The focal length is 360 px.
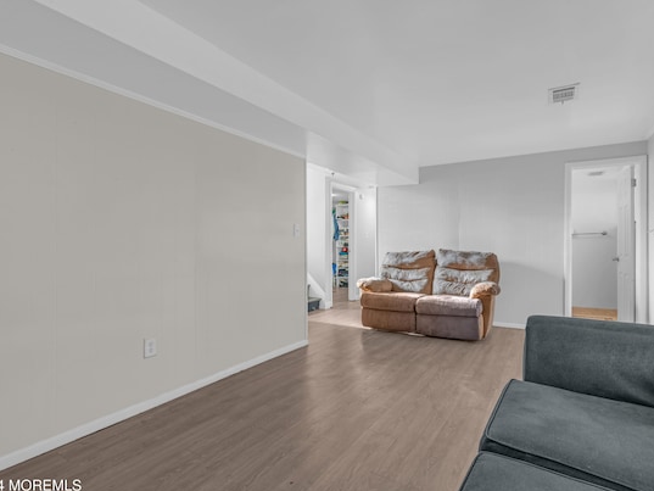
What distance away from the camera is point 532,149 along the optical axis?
4.30 m

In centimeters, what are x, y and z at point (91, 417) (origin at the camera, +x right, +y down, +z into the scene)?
(-135, 100, 218)

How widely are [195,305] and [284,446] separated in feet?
4.29

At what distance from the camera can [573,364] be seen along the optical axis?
1509mm

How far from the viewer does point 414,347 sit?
12.3 ft

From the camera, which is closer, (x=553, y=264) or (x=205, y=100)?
(x=205, y=100)

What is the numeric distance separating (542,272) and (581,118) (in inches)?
75.7

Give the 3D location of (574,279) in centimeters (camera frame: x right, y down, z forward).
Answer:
(418, 57, 584)

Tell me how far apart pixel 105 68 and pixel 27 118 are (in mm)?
463

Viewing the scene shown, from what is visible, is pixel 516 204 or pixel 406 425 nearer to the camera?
pixel 406 425

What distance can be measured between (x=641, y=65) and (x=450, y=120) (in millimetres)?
1415

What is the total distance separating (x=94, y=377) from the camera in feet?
7.22

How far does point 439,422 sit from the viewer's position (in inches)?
85.0

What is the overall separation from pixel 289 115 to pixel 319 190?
11.7 ft

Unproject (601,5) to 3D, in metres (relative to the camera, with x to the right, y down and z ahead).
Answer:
(1.36, -1.19, 1.72)

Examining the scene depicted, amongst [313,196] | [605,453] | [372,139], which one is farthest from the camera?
[313,196]

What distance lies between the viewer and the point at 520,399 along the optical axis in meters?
1.38

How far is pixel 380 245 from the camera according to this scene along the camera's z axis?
570cm

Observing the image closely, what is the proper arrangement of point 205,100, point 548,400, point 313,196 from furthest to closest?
point 313,196, point 205,100, point 548,400

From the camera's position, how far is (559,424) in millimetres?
1160

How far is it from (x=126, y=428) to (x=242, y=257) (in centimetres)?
148

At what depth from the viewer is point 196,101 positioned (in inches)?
96.4

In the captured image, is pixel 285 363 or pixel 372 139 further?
pixel 372 139
